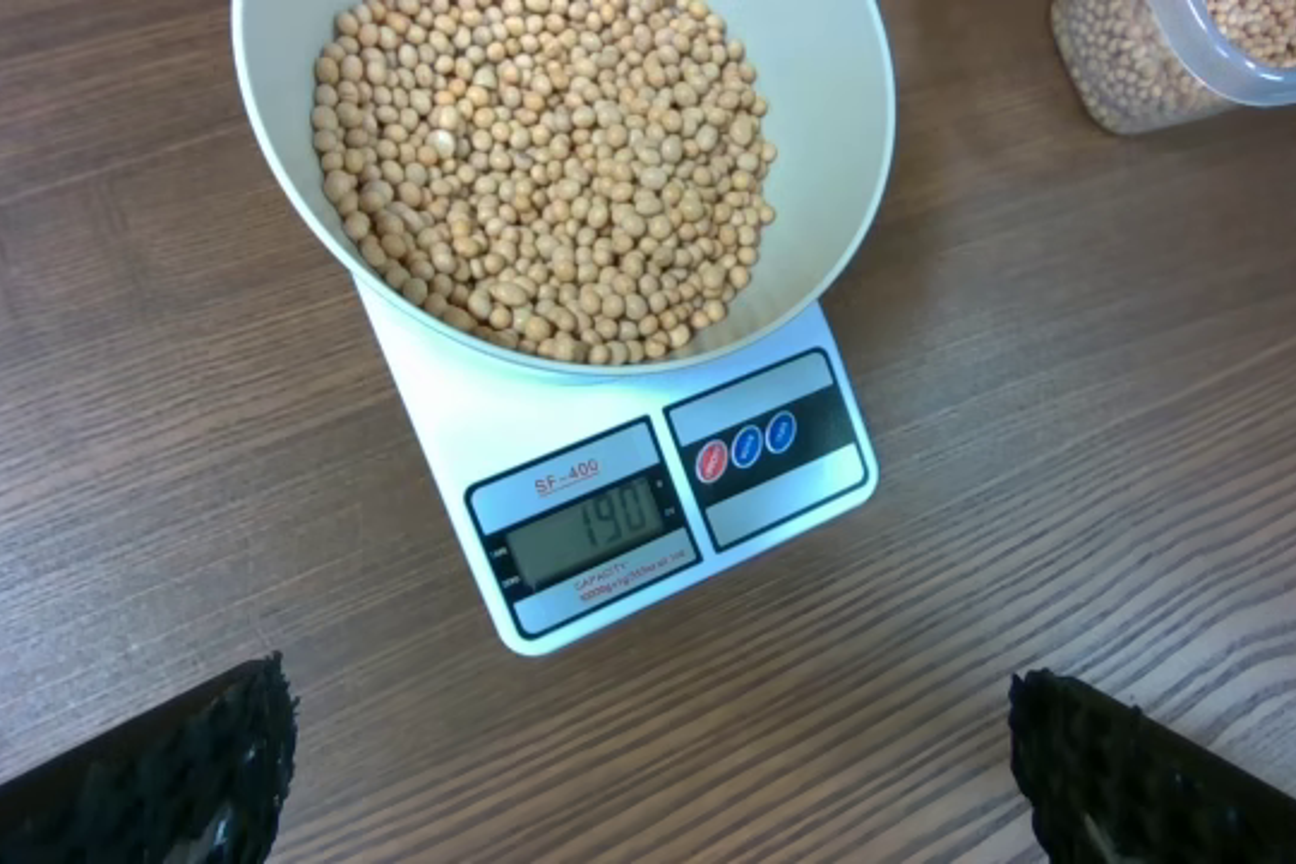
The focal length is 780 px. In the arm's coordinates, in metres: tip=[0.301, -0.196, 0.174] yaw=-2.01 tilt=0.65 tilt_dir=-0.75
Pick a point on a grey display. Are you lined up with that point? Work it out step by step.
Grey display: pixel (598, 519)
Spot straight below the gripper: (552, 613)
Gap right in the image: about 0.014 m
Gap up in the image: about 0.031 m
Image right, in the arm's axes = (cos(yaw), sin(yaw)) = (cos(-2.01), sin(-2.01)) = (-0.425, -0.905)
Image up, in the arm's axes = (-sin(yaw), cos(yaw)) = (0.905, -0.425)
Move = gap right * image right + gap up * image up = 0.014 * (-0.425, -0.905) + 0.031 * (0.905, -0.425) = (0.022, -0.026) m
New position = tip + move = (0.301, -0.196) + (0.022, -0.026) = (0.323, -0.222) m
Distance to move = sqrt(0.022^2 + (-0.026)^2) = 0.034 m
Lined up (within 0.02 m)? 0.034 >= 0.02, so no
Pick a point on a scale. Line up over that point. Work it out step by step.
Scale: pixel (445, 421)
Spot straight below the gripper: (552, 613)
Gap right in the image: about -0.038 m
Gap up in the image: about 0.062 m
Image right, in the arm's axes = (cos(yaw), sin(yaw)) = (cos(-2.01), sin(-2.01)) = (-0.425, -0.905)
Image up, in the arm's axes = (-sin(yaw), cos(yaw)) = (0.905, -0.425)
Move = gap right * image right + gap up * image up = -0.038 * (-0.425, -0.905) + 0.062 * (0.905, -0.425) = (0.072, 0.008) m
New position = tip + move = (0.301, -0.196) + (0.072, 0.008) = (0.373, -0.188) m
Distance to move = sqrt(0.072^2 + 0.008^2) = 0.072 m
Lined up already (within 0.02 m)? 0.072 >= 0.02, so no
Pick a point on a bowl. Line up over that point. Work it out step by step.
Bowl: pixel (853, 145)
Spot straight below the gripper: (552, 613)
Gap right in the image: about 0.075 m
Gap up in the image: about 0.136 m
Image right, in the arm's axes = (cos(yaw), sin(yaw)) = (cos(-2.01), sin(-2.01)) = (-0.425, -0.905)
Image up, in the arm's axes = (-sin(yaw), cos(yaw)) = (0.905, -0.425)
Move = gap right * image right + gap up * image up = 0.075 * (-0.425, -0.905) + 0.136 * (0.905, -0.425) = (0.091, -0.126) m
New position = tip + move = (0.301, -0.196) + (0.091, -0.126) = (0.392, -0.322) m
Distance to move = sqrt(0.091^2 + (-0.126)^2) = 0.155 m
Lined up already (within 0.02 m)? 0.155 >= 0.02, so no
